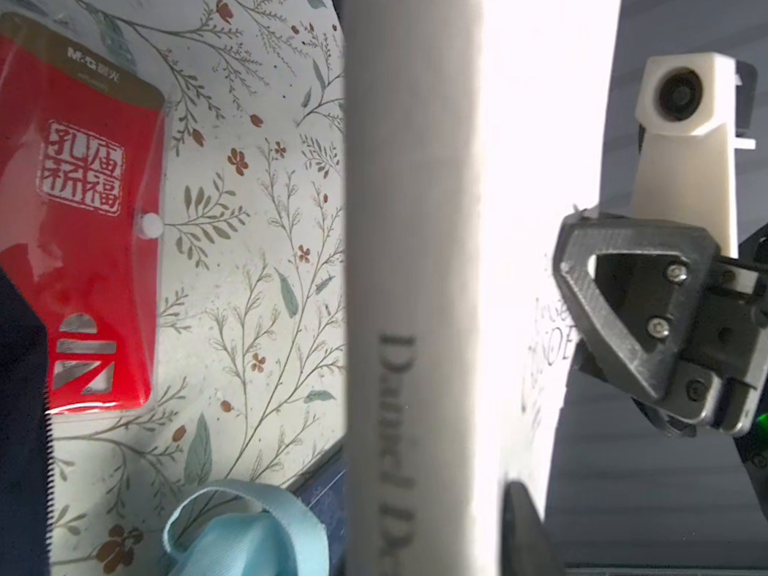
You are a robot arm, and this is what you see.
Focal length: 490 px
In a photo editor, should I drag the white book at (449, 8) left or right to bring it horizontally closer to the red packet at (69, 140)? Left
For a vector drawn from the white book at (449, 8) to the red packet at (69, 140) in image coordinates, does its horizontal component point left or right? Left
